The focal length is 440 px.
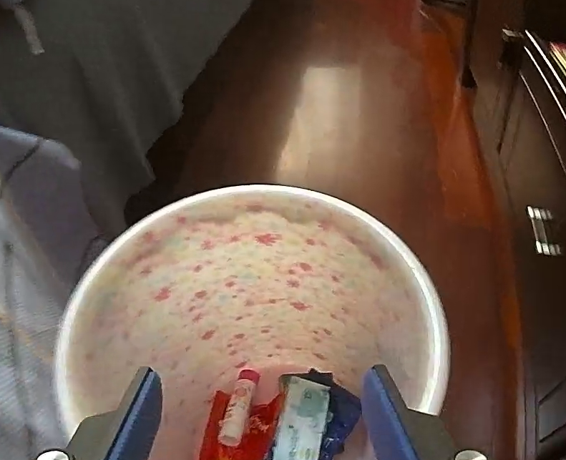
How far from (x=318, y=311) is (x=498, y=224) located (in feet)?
1.980

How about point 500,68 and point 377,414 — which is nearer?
point 377,414

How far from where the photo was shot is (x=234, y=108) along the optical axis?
1.154m

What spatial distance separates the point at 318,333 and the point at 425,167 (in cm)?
65.5

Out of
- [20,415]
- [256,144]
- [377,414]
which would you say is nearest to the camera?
[377,414]

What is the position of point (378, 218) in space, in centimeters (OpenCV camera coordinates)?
(18.9, -2.4, 85.7)

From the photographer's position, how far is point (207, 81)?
1.261 meters

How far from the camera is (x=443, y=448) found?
79 mm

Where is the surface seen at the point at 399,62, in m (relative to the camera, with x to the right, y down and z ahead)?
(0.370, -0.531, 1.282)

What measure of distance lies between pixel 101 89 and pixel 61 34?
123 mm

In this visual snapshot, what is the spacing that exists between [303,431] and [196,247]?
204 mm

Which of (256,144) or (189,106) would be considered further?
(189,106)

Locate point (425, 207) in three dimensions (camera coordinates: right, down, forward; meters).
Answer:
(0.292, -0.049, 0.867)

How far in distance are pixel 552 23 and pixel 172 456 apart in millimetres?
827

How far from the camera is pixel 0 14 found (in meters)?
0.410

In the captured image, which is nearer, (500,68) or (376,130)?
(500,68)

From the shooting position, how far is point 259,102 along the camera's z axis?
1.164 meters

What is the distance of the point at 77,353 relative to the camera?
23.4cm

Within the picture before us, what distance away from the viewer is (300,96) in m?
1.172

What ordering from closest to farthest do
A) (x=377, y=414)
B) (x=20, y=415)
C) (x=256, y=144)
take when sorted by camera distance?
(x=377, y=414)
(x=20, y=415)
(x=256, y=144)

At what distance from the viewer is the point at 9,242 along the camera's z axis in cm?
26.5

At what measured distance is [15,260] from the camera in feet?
0.863

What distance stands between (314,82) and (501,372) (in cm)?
92.2
